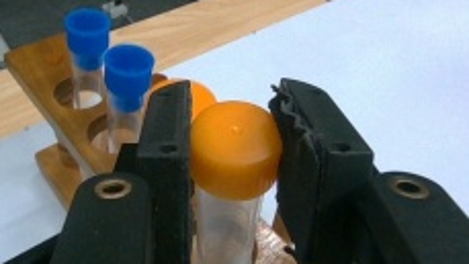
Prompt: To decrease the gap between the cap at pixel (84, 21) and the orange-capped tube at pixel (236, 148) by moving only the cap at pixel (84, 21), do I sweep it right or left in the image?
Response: right

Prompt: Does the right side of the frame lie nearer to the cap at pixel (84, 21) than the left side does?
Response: no

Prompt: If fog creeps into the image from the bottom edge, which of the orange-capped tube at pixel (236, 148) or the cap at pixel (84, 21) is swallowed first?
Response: the orange-capped tube

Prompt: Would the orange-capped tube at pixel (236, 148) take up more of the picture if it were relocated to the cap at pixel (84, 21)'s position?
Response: no

